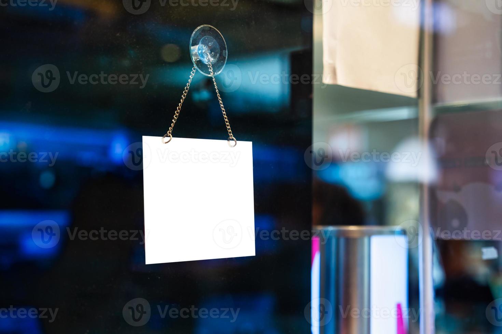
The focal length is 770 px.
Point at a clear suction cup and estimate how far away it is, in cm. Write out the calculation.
Pixel: (208, 50)
Opposite edges: (203, 25), (213, 76)
Size in the image = sqrt((213 - 203)**2 + (76 - 25)**2) = 52 px
True size ~ 5.0 cm
Distance = focal length * true size / size in the image = 770 * 5.0 / 52 = 74.0 cm
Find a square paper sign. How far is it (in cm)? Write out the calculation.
Pixel: (197, 199)
Opposite edges: (191, 138), (203, 259)
Size in the image = sqrt((203 - 191)**2 + (259 - 138)**2) = 122 px
True size ~ 11.5 cm
Distance = focal length * true size / size in the image = 770 * 11.5 / 122 = 72.6 cm
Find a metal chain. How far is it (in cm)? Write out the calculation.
Pixel: (222, 108)
Opposite edges: (209, 62), (233, 146)
Size in the image = sqrt((233 - 209)**2 + (146 - 62)**2) = 87 px
True size ~ 8.7 cm
Distance = focal length * true size / size in the image = 770 * 8.7 / 87 = 77.0 cm
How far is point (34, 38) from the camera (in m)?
0.642
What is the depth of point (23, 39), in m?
0.637
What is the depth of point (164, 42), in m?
0.713
